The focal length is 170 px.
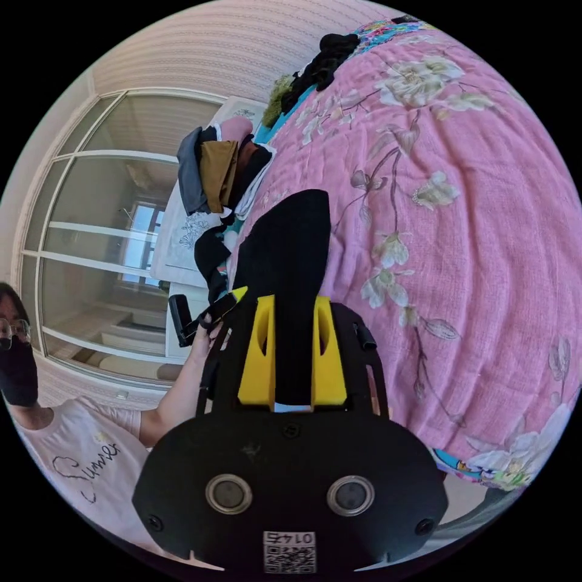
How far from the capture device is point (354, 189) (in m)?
0.172

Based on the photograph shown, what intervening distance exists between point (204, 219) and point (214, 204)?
2.337 feet

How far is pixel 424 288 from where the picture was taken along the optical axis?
0.099 m

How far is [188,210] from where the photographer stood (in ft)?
1.831

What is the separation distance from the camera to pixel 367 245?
0.151 m

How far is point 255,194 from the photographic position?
1.944ft

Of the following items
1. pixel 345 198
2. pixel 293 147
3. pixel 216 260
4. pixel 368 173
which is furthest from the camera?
pixel 216 260

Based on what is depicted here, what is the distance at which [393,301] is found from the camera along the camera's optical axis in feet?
0.394

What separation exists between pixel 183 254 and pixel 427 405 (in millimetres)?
1348

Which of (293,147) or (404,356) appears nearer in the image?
(404,356)

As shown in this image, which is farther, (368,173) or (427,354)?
(368,173)

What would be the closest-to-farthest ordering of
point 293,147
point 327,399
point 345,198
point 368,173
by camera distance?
point 327,399 < point 368,173 < point 345,198 < point 293,147

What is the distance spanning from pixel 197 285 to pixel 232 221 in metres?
0.716

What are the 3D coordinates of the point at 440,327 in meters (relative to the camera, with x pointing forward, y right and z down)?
(0.085, 0.097, 0.020)

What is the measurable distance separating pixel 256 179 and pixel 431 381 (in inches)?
28.04

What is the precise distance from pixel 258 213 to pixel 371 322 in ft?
1.536

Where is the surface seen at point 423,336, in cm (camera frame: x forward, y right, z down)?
(9.3, 9.0, 2.8)

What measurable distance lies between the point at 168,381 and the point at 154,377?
0.654ft

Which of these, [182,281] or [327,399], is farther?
[182,281]

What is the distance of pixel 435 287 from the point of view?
0.302ft

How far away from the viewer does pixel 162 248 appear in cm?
97.3

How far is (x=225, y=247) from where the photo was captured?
0.665 meters

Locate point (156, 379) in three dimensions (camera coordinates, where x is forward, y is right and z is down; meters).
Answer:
(1.301, -1.414, 0.870)
